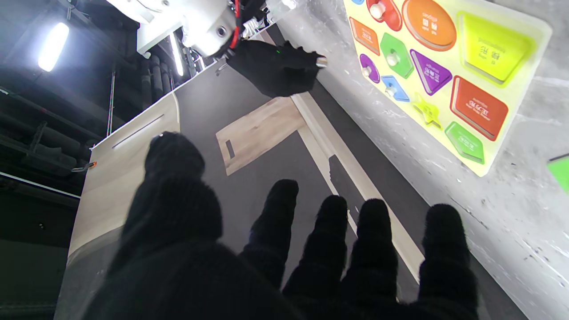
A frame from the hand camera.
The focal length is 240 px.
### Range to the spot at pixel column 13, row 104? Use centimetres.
217.3 cm

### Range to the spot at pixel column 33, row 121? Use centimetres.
229.4 cm

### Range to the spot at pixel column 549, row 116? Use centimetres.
14.8 cm

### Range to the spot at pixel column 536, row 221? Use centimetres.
21.4 cm

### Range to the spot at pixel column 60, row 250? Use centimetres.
205.2 cm

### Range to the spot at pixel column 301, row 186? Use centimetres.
66.7 cm

